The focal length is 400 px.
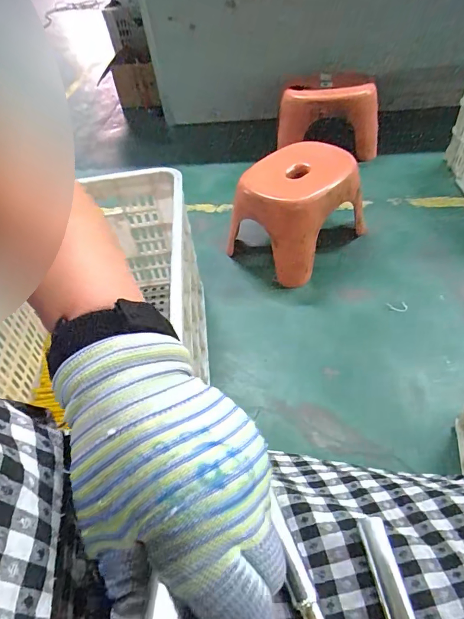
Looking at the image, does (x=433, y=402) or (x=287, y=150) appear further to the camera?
(x=287, y=150)

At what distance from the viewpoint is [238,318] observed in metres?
0.837

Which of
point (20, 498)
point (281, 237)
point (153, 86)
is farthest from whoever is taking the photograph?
point (153, 86)

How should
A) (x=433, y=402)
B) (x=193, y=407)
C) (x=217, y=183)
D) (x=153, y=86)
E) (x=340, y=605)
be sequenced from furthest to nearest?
(x=153, y=86), (x=217, y=183), (x=433, y=402), (x=340, y=605), (x=193, y=407)

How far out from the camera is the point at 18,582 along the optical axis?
0.451 feet

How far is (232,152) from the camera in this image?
1.518 meters

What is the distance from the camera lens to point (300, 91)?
1098 mm

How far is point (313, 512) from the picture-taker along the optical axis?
0.805 feet

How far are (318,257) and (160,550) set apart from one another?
2.752ft

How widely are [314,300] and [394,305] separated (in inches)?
6.26

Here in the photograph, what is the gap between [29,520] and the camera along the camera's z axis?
0.479ft

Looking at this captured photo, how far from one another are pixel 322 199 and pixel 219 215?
1.184 ft

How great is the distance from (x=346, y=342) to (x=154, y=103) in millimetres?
1249

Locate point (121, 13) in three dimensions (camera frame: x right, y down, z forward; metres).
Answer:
(-0.430, -1.156, 1.565)

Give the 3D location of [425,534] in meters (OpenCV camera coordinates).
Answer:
(0.115, 0.133, 0.237)

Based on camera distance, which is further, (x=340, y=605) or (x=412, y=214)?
(x=412, y=214)

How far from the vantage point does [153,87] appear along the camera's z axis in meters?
1.482

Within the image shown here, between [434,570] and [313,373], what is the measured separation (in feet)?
1.732

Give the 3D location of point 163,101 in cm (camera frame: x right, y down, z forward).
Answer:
(-26.0, -79.2, 152.5)

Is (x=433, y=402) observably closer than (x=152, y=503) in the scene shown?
No

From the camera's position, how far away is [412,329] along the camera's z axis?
776mm

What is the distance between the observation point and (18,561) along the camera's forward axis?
0.455ft

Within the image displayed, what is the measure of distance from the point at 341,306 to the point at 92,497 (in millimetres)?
740
